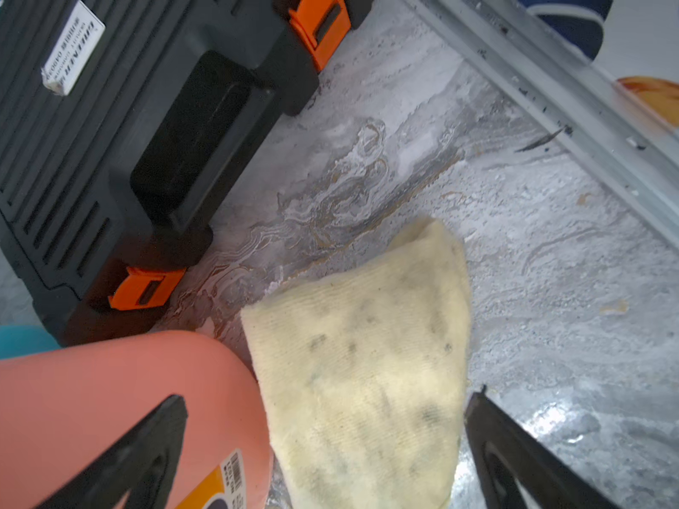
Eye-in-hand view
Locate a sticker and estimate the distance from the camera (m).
234,478, 0.16 metres
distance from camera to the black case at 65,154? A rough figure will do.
About 0.19 metres.
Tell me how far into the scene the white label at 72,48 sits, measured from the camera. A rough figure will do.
About 0.19 metres.
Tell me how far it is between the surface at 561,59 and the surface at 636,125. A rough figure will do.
About 0.06 metres.
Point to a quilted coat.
I can't spot any quilted coat.
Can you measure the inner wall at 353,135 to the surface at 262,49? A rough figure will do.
The camera can't see the inner wall from here.
